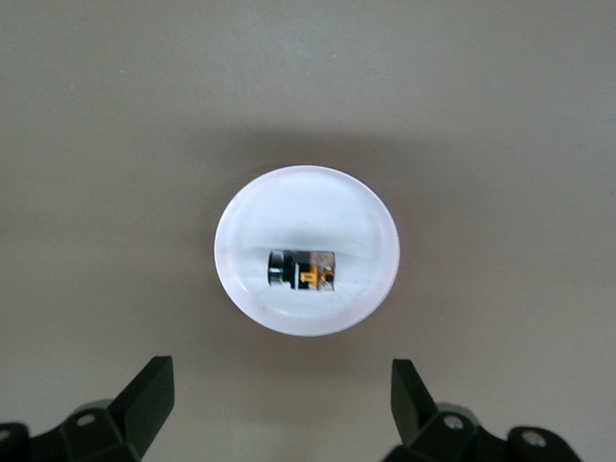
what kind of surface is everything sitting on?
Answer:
a plain greyish-beige surface
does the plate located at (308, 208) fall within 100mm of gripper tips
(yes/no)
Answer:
No.
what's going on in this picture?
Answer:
a small black, orange and clear cylindrical object lies on a round white plate, with two dark gripper fingers at the bottom edge.
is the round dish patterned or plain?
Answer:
it's plain white with no pattern on it.
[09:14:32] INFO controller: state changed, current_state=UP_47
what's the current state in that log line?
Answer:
UP_47
